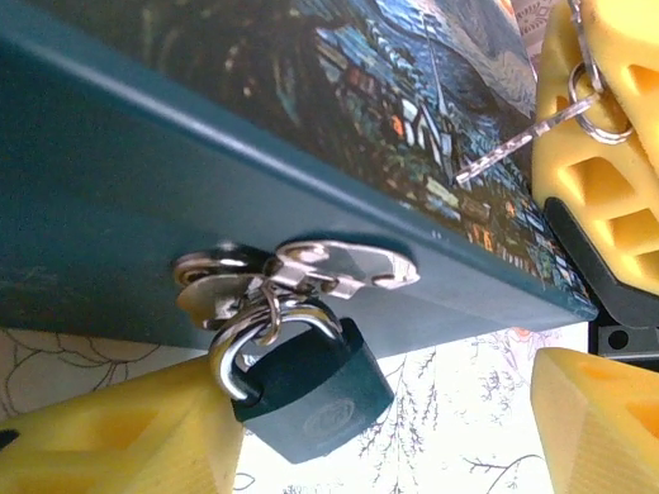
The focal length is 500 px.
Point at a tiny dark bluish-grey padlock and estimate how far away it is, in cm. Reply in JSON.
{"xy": [325, 389], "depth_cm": 7.4}
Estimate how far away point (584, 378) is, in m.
0.08
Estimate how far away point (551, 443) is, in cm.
8.6
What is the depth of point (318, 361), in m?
0.07
